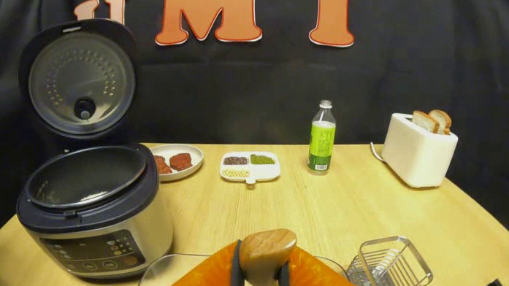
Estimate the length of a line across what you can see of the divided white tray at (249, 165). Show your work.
True span ≈ 16.0 cm
Edge pixels: (220, 168), (279, 166)
Span in pixels = sqrt((279 - 220)^2 + (168 - 166)^2) = 59 px
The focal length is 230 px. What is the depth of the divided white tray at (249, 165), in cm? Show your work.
Distance from the camera = focal length * true span / span in pixels = 230 * 16.0 / 59 = 62.4 cm
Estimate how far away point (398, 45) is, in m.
0.671
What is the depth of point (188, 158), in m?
0.656
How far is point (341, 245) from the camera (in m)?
0.336
